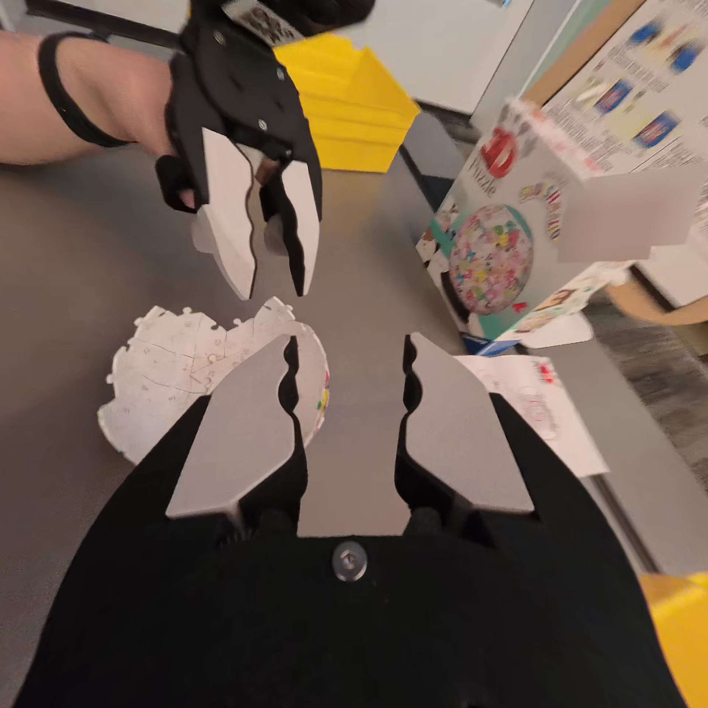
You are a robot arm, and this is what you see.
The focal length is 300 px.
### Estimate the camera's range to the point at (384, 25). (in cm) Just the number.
220.8

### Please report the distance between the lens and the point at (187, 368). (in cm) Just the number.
22.4

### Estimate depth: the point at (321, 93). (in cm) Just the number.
54.8

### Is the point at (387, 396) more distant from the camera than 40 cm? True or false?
false

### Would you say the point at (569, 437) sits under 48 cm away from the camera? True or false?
true

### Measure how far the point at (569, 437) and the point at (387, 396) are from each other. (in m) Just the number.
0.230

